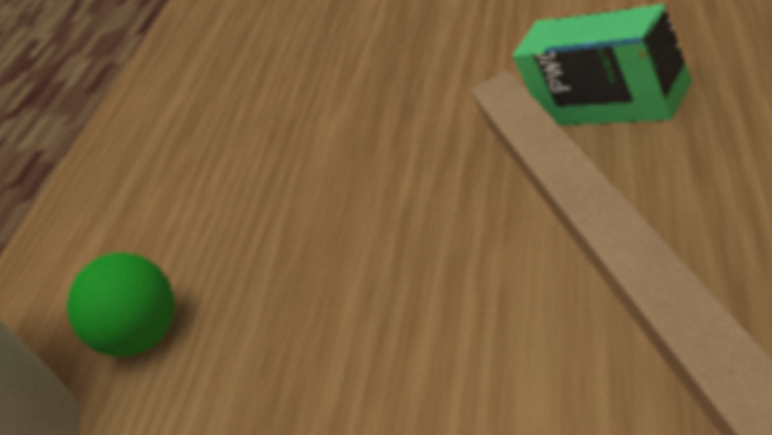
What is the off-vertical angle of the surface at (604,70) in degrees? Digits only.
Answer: 0
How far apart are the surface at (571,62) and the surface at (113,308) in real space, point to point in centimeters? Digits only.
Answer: 18.4
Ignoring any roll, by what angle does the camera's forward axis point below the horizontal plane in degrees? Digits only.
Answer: 32
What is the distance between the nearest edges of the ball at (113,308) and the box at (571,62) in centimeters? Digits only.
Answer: 15.2
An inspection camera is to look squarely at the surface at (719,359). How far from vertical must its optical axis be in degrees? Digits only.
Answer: 0
